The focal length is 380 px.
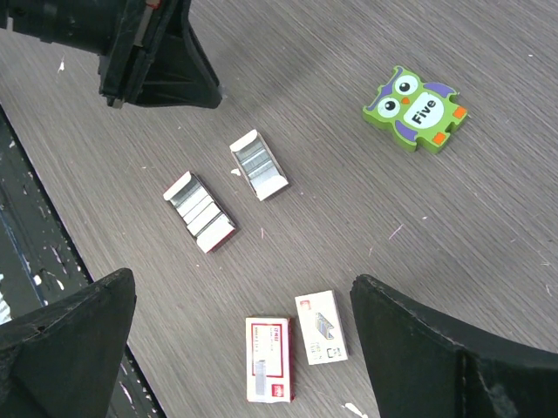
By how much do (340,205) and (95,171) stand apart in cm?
26.6

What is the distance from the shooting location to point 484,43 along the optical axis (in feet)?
1.067

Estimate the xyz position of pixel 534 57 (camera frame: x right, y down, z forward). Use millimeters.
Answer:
(200, -120, 315)

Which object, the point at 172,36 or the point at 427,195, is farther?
the point at 427,195

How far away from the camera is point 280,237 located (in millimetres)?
342

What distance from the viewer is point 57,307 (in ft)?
0.266

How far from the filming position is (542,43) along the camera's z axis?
315 mm

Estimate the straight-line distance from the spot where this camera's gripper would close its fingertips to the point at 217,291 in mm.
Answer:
213

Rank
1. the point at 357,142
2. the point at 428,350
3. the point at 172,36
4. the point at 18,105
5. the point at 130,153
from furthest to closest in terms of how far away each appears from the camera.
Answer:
1. the point at 18,105
2. the point at 130,153
3. the point at 357,142
4. the point at 172,36
5. the point at 428,350

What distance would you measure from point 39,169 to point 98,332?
0.418 metres

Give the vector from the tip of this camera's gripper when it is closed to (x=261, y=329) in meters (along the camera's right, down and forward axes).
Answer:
(0.001, 0.083, 0.171)

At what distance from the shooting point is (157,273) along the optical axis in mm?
364

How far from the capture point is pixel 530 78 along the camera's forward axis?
314mm

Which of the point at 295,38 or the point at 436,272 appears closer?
the point at 436,272

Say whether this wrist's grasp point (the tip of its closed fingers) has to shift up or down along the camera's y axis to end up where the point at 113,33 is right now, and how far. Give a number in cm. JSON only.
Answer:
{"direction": "up", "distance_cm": 12.8}

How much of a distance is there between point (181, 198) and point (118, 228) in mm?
83

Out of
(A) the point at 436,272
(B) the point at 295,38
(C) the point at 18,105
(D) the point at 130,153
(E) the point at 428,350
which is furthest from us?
(C) the point at 18,105

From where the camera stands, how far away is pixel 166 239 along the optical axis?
36.8cm

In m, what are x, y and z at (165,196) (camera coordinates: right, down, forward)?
(-0.111, -0.012, 0.360)

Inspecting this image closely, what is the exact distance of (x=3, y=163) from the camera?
1.427 ft

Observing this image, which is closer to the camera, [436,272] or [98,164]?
[436,272]

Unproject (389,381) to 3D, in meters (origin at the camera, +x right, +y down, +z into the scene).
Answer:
(0.023, 0.037, 0.082)

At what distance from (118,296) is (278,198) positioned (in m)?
0.257

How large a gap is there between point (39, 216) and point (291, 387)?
332 mm

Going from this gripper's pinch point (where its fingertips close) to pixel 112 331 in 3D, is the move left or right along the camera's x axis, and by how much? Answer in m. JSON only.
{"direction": "left", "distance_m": 0.027}

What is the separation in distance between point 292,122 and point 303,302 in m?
0.163

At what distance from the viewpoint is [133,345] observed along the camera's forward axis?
0.358ft
